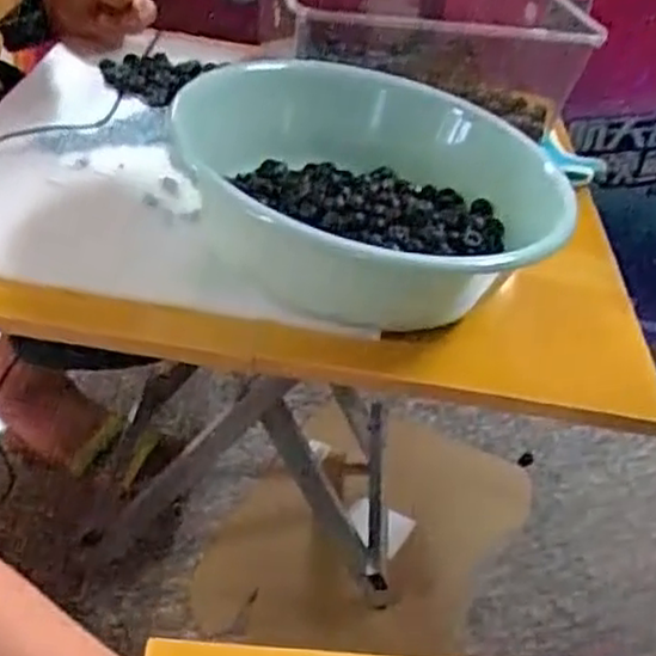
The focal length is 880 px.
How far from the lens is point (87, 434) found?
3.889 feet

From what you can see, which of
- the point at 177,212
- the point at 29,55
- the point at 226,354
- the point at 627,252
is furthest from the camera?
the point at 627,252

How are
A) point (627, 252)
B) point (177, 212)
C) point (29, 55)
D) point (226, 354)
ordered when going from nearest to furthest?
point (226, 354)
point (177, 212)
point (29, 55)
point (627, 252)

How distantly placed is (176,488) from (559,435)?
0.59m

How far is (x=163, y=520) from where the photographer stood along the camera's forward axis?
1136 millimetres

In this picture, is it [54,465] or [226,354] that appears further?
[54,465]

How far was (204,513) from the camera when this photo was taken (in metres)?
1.14

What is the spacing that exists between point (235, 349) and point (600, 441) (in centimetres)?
91.3

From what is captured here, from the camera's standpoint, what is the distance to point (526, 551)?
1183mm

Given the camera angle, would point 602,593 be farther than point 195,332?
Yes

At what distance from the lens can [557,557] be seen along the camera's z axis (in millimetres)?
1195

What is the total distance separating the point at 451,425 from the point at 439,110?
26.93 inches

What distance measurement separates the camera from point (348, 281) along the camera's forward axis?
23.07 inches

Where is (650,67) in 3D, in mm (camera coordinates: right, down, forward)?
(474, -383, 1292)

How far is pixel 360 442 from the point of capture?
132.1cm

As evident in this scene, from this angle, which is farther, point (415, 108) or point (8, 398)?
point (8, 398)

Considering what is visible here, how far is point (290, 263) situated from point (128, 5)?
0.58 meters

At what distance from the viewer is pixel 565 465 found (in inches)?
53.26

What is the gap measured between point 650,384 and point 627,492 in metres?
0.71

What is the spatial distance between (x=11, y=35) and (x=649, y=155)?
0.97 meters

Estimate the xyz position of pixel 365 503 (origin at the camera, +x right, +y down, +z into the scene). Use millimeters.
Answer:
(48, 230, 1165)

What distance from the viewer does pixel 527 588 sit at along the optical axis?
1151mm

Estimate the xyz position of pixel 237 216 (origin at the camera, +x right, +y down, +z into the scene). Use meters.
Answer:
(-0.061, -0.074, 0.587)
